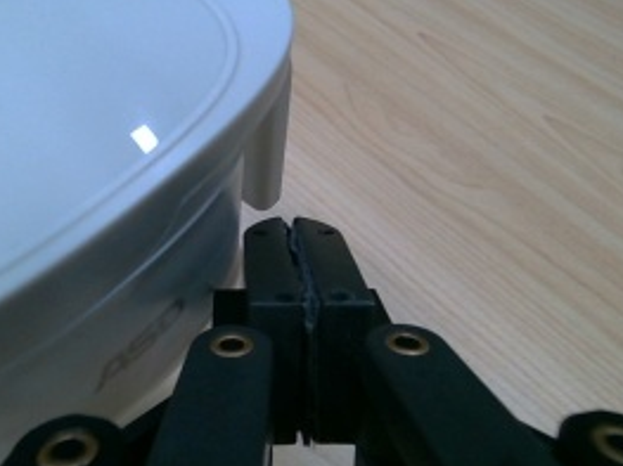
[INFO] the surface at (x=403, y=150) z distance from camera: 8.8 in
[INFO] the surface at (x=351, y=53) z-depth: 10.1 in
[INFO] straight-line distance the surface at (x=403, y=150) to the surface at (x=612, y=188): 3.4 in
[INFO] sensor-to-surface at (x=287, y=348) distance: 3.2 in
[INFO] the surface at (x=325, y=81) depth: 9.5 in
